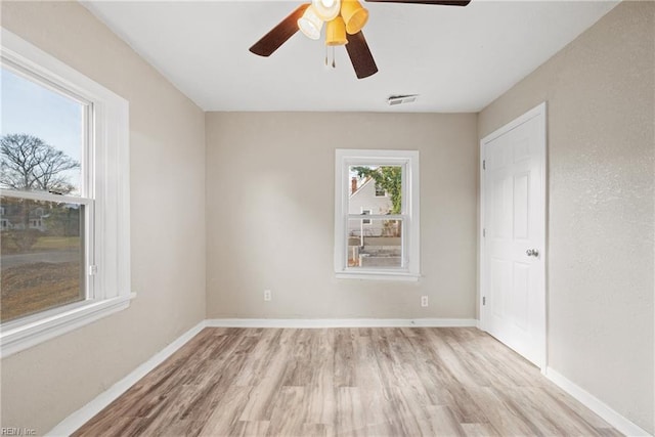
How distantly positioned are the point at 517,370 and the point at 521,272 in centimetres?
83

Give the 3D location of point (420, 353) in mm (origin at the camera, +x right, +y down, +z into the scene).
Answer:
(854, 1245, 2873)

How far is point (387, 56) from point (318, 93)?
89 cm

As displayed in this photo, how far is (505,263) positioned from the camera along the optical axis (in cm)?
309

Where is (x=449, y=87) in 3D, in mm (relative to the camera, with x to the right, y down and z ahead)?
(1156, -1238, 2945)

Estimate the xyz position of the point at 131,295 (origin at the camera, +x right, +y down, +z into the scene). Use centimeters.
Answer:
(-142, 55, 225)

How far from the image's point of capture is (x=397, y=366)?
2.62 m

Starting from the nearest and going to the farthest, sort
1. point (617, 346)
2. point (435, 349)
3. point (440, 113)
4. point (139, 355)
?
point (617, 346)
point (139, 355)
point (435, 349)
point (440, 113)

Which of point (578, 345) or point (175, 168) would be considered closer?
point (578, 345)

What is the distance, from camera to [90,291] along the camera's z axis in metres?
2.06

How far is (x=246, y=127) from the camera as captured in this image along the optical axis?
12.0 feet

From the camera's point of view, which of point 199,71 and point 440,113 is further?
point 440,113

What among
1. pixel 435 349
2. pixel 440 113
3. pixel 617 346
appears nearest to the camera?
pixel 617 346

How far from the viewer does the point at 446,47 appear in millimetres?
2277

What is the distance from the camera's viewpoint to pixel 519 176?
2.86m

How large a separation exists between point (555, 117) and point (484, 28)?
0.91m

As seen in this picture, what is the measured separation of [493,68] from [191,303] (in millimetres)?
3622

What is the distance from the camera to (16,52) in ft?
4.90

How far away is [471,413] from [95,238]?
8.85ft

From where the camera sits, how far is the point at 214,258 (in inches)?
144

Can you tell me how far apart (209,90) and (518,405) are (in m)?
3.61

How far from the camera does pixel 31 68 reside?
162cm

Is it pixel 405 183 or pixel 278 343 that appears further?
pixel 405 183
